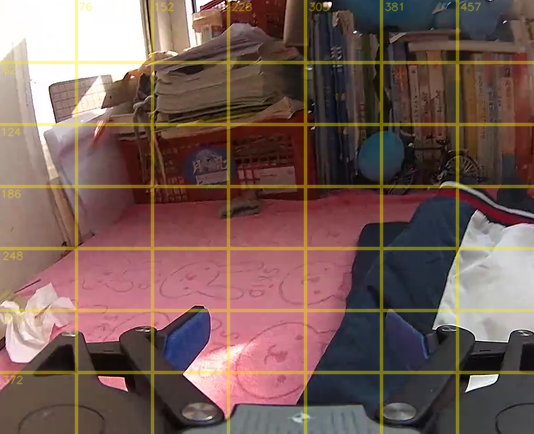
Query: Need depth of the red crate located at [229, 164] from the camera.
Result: 571 mm
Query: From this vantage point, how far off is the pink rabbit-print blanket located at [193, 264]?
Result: 391 mm
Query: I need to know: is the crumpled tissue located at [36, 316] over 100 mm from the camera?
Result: yes
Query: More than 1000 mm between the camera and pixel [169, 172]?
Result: no
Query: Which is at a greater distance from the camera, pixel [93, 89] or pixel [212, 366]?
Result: pixel [93, 89]
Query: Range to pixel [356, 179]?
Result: 522 mm
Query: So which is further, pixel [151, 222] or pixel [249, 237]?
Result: pixel [151, 222]
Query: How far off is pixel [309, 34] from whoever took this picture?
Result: 455 mm
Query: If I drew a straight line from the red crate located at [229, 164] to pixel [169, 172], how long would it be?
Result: 126 mm
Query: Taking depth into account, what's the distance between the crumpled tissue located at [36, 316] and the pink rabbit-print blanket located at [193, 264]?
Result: 197 mm
